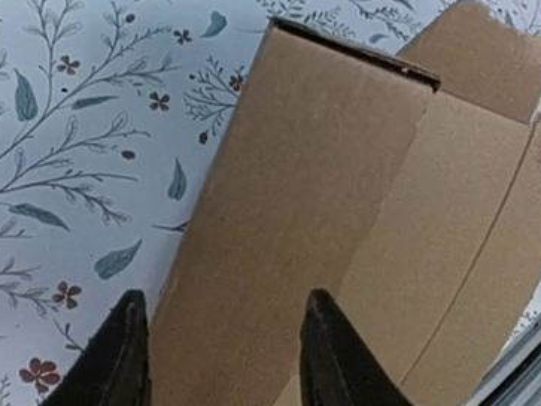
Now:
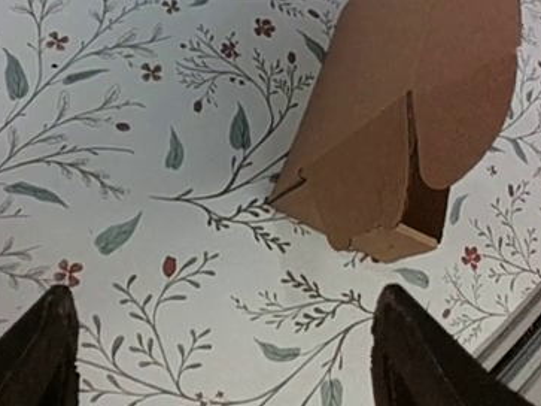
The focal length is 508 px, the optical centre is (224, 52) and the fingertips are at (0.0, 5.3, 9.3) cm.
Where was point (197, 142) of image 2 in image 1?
[200, 174]
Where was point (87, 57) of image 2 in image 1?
[96, 83]
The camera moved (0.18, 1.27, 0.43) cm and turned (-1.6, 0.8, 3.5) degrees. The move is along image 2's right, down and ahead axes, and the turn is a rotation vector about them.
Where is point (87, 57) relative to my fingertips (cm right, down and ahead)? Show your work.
In image 1: (96, 83)
Lens distortion: small
Without the rotation = (96, 83) rotated by (1.6, -0.8, -3.5) degrees = (90, 77)
Disparity in y = 77 − 57 = 20 px
Pixels from centre = 77 − 52 = 25 px
Depth = (focal length × move down − pixels from centre × move ahead) / disparity = (508 × 1.27 − 25 × 0.43) / 20 = (645.16 − 10.75) / 20 = 634.41 / 20 = 31.7 cm
Right of the camera ≈ -8.8 cm
Down from the camera ≈ 0.3 cm
Offset = (right, down, depth) − fingertips = (-8.8, 0.3, 31.7) − (0.0, 5.3, 9.3) = (-8.8, -5.0, 22.4) cm
Is that point where the fingertips would close? no
